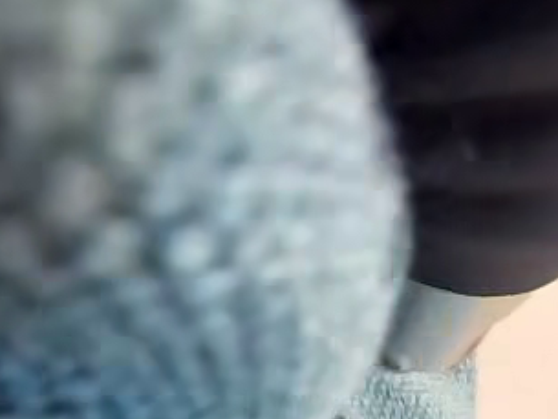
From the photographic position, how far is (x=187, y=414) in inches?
3.41

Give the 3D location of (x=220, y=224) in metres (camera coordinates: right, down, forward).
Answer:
(-0.008, 0.002, 0.079)

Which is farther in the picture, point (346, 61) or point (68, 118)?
point (346, 61)

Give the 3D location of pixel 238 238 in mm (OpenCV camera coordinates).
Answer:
(-6, 4, 82)

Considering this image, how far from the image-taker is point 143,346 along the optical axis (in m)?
0.079

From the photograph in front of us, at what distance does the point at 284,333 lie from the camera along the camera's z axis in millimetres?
93

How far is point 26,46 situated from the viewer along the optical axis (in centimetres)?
6.0

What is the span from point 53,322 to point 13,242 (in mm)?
13

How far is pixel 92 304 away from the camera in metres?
0.072

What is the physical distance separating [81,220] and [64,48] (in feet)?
0.068

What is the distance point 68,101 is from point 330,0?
1.79 inches

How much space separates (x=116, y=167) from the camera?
2.71 inches

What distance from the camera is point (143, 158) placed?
0.232ft

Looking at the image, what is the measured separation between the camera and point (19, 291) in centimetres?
6.7

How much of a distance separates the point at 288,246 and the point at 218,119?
24 mm

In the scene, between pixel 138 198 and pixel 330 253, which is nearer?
pixel 138 198

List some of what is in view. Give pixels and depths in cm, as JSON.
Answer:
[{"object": "pale blue woven cushion", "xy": [121, 397], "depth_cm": 8.0}]
